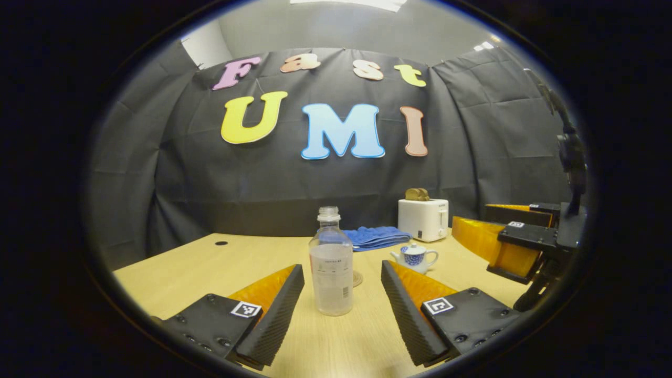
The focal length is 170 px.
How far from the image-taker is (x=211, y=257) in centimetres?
39.3

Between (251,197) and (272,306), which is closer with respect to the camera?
(272,306)

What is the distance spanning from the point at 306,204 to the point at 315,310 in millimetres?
498

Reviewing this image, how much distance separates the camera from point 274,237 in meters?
0.67

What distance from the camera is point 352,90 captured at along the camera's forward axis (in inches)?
28.86

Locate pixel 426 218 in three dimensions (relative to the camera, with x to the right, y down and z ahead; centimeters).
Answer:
(31.2, 10.5, 51.8)

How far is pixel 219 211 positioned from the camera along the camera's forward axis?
2.156ft

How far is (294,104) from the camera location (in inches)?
27.72

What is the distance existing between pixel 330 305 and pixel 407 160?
724 millimetres

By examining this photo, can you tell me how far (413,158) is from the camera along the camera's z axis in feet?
2.40

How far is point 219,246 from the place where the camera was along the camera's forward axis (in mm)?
502

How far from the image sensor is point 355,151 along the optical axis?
2.300 feet

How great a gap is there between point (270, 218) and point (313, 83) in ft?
2.67

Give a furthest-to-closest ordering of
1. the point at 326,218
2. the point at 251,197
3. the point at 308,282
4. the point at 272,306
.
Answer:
1. the point at 251,197
2. the point at 308,282
3. the point at 326,218
4. the point at 272,306

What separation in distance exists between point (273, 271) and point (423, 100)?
1.17 metres

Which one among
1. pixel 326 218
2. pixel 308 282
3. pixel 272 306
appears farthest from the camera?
pixel 308 282

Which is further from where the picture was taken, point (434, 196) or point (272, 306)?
point (434, 196)

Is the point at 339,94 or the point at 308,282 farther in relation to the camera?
the point at 339,94

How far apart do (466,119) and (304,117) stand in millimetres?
978

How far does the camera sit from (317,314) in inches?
8.27

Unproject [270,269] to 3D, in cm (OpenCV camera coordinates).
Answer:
(-17.5, 23.3, 37.6)

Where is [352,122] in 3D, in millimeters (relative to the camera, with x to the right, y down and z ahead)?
(72, -361, 707)

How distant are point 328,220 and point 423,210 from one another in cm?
44.0
